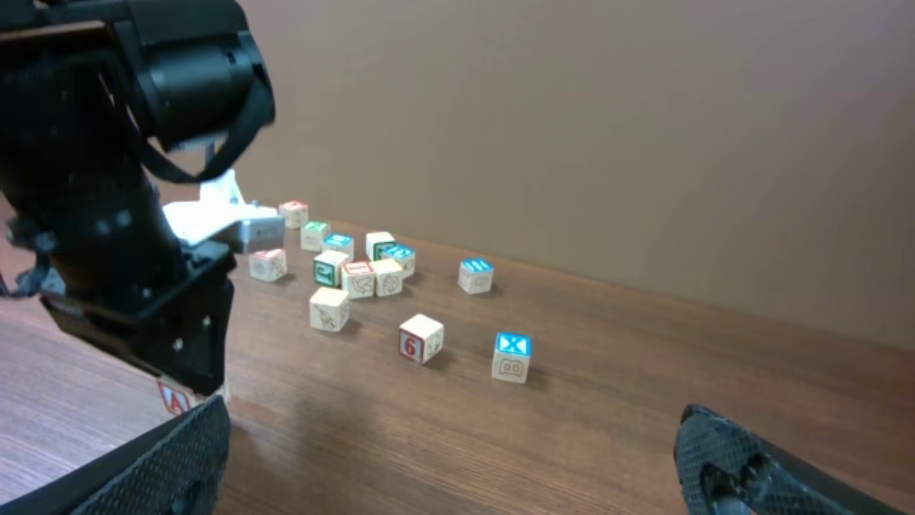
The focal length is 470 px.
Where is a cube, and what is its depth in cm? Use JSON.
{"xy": [421, 329], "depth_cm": 41.3}
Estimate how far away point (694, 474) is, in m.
0.088
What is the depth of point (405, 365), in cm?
41.3
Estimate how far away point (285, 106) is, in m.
0.680
